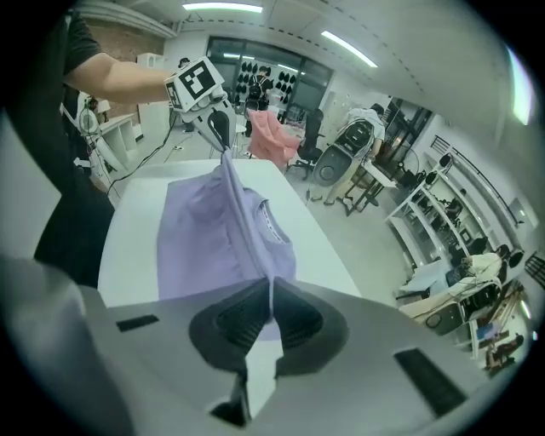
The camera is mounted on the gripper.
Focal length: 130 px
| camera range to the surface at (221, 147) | 25 cm. |
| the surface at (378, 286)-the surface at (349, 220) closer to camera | The surface at (378, 286). |
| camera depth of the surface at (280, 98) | 263 cm. |
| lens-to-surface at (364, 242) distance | 160 cm. |
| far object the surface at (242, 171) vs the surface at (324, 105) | The surface at (324, 105). |
